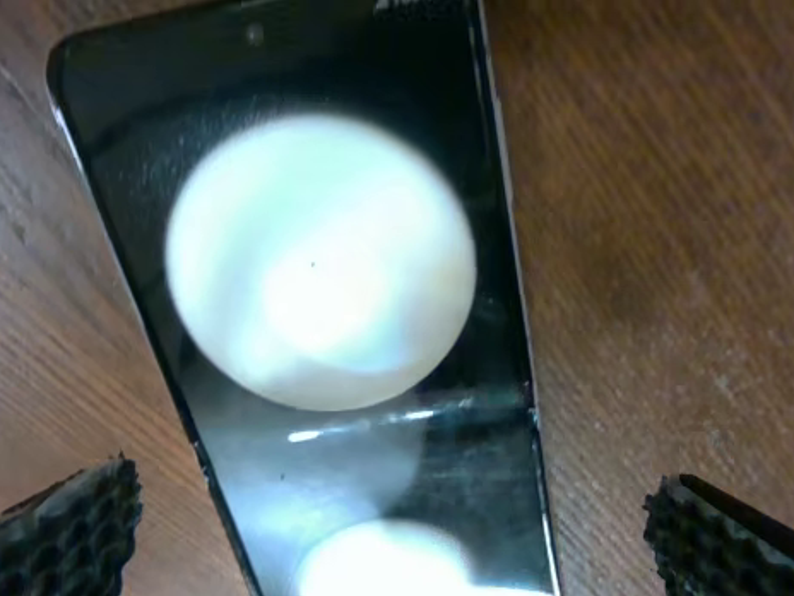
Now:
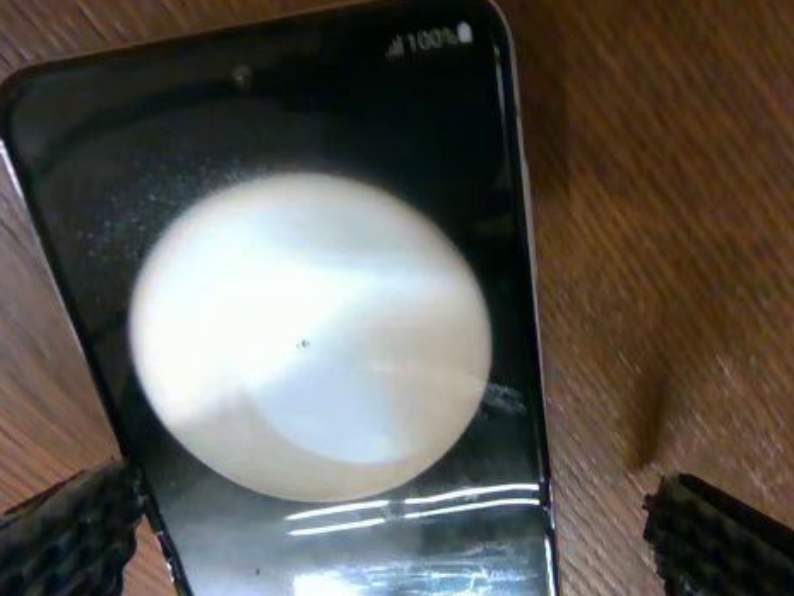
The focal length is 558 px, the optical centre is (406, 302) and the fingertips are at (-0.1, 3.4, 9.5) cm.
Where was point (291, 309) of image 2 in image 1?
[301, 229]
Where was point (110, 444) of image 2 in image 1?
[149, 357]
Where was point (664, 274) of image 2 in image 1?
[637, 195]
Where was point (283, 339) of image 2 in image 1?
[294, 259]
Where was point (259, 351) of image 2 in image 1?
[274, 270]
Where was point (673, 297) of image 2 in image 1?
[645, 215]
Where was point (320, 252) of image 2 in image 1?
[327, 183]
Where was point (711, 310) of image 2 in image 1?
[678, 228]
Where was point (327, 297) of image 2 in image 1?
[332, 221]
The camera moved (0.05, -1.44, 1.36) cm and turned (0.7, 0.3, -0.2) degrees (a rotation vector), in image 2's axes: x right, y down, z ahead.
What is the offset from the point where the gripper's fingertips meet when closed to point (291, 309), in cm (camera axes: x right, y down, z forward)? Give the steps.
Same point in image 1: (301, 229)
Lens distortion: small
Without the rotation = (301, 229) rotated by (-0.7, -0.3, 0.2) degrees = (298, 235)
Shift in y = 235 - 309 = -74 px
Pixels from centre = 235 - 302 = -67 px
Depth = (focal length × move down - pixels from centre × move ahead) / shift = (558 × (-1.44) - (-67) × 1.36) / (-74) = (-803.52 - (-91.12)) / (-74) = -712.4 / (-74) = 9.6 cm
Right of the camera = (x - centre x) × depth / focal length = (291 - 406) × 9.6 / 558 = -2.0 cm
Down from the camera = (y - centre y) × depth / focal length = (309 - 302) × 9.6 / 558 = 0.1 cm
Offset = (right, down, depth) - fingertips = (-2.0, 0.1, 9.6) - (-0.1, 3.4, 9.5) = (-1.9, -3.3, 0.1) cm
Between the fingers? no
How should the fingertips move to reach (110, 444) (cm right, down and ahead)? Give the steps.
Same point in image 1: (149, 357)
Lens distortion: small
Without the rotation = (149, 357) rotated by (-0.7, -0.3, 0.2) degrees = (145, 363)
Shift in y = 363 - 444 = -81 px
Pixels from centre = 363 - 302 = 61 px
Depth = (focal length × move down - pixels from centre × move ahead) / shift = (558 × (-1.44) - 61 × 1.36) / (-81) = (-803.52 - 82.96) / (-81) = -886.48 / (-81) = 10.9 cm
Right of the camera = (x - centre x) × depth / focal length = (110 - 406) × 10.9 / 558 = -5.8 cm
Down from the camera = (y - centre y) × depth / focal length = (444 - 302) × 10.9 / 558 = 2.8 cm
Offset = (right, down, depth) - fingertips = (-5.8, 2.8, 10.9) - (-0.1, 3.4, 9.5) = (-5.7, -0.6, 1.4) cm
Between the fingers? no
